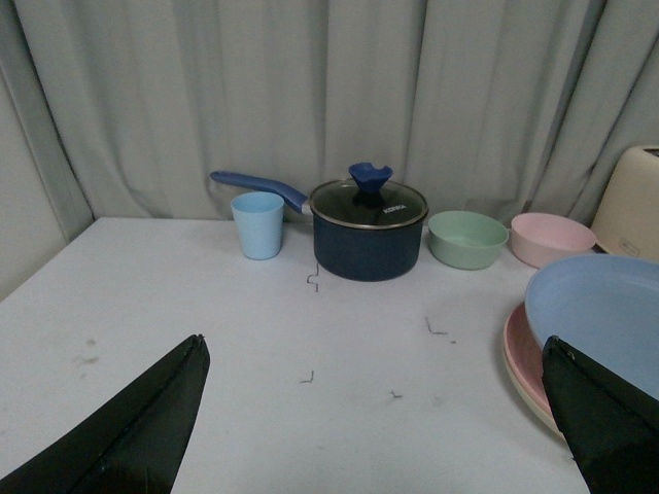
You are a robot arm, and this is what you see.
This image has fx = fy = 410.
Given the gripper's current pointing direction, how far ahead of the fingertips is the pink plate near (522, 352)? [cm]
23.9
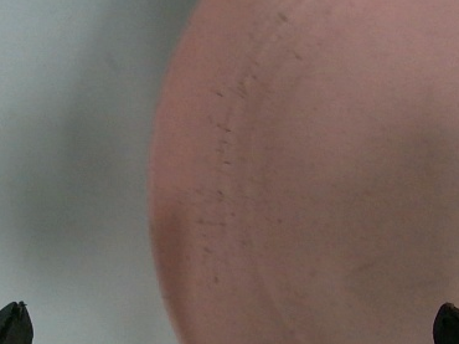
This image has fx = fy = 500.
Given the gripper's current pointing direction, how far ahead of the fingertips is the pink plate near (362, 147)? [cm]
8.7
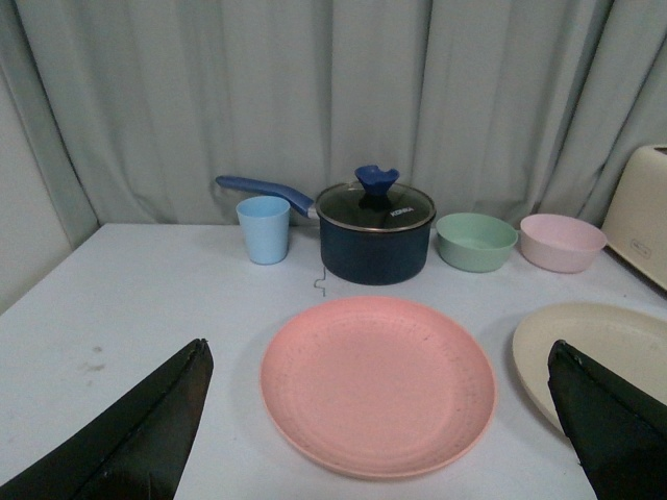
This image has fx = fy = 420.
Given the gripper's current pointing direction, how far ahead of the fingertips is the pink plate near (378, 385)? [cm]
22.7
